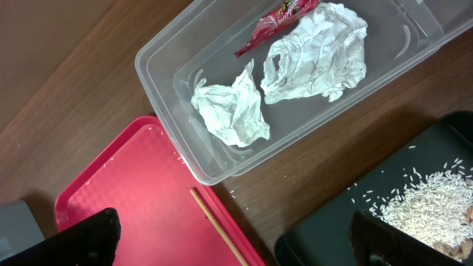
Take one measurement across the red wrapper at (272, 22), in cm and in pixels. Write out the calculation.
Real size ≈ 3.0 cm
Edge pixels: (267, 14), (279, 32)
Size in the image = √((279 − 267)² + (32 − 14)²) = 22 px
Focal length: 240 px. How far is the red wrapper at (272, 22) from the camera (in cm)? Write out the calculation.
Distance from the camera = focal length × real size ÷ size in the image = 240 × 3.0 ÷ 22 = 32.7 cm
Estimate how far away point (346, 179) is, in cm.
30.9
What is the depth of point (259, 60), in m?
0.341
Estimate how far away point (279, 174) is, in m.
0.334
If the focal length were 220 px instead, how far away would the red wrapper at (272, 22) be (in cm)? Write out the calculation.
Distance from the camera = focal length × real size ÷ size in the image = 220 × 3.0 ÷ 22 = 30.0 cm
